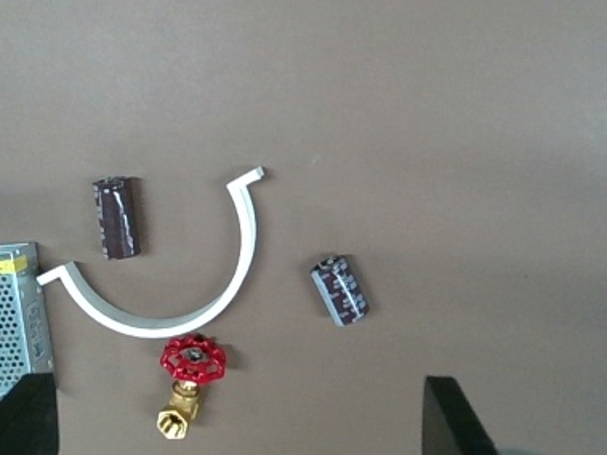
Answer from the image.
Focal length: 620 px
The off-center distance of the red valve near column 194, row 359 from the gripper centerline is six centimetres left.
The three-part move needed to put the fingertips on the dark maroon capacitor near column 116, row 204 is twelve centimetres left, one centimetre up and thirty-one centimetres forward.
Along the tool axis, the red valve near column 194, row 359 sits beyond the tool tip by thirty centimetres.
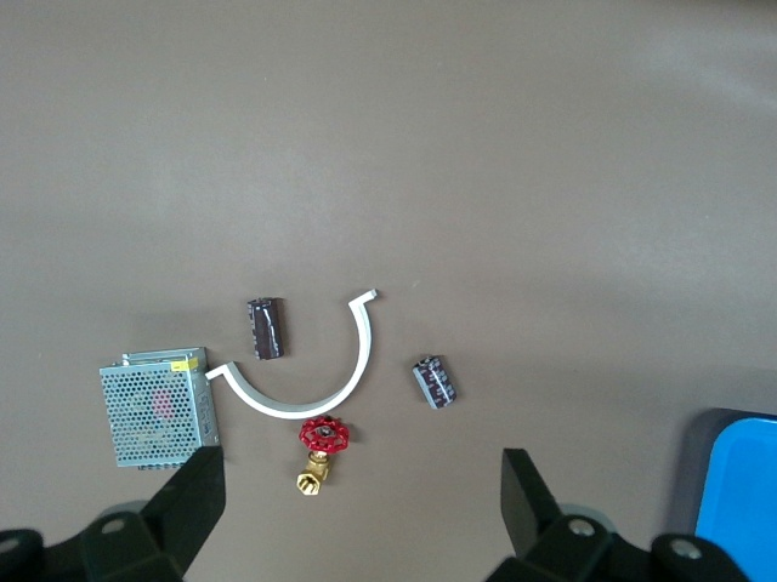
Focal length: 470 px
The off-center distance of the red valve near column 324, row 435 from the gripper centerline is six centimetres left.
Along the tool axis, the perforated metal box near column 158, row 394 sits beyond the tool tip by thirty-one centimetres.
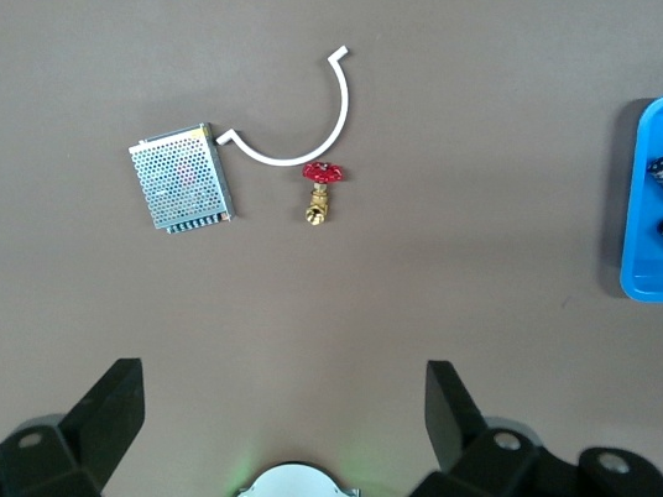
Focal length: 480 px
Along the tool axis, the red-handled brass valve near column 319, row 172 sits beyond the tool tip by forty-four centimetres.
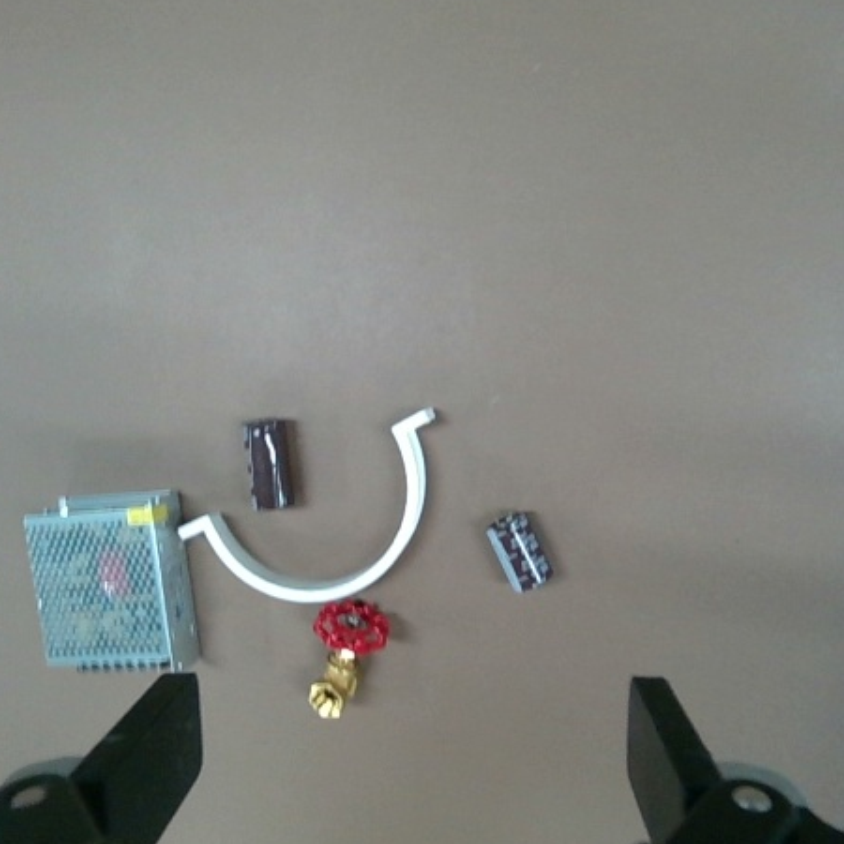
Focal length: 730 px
Along the tool axis, the perforated metal box near column 105, row 554 sits beyond the tool tip by thirty-four centimetres.
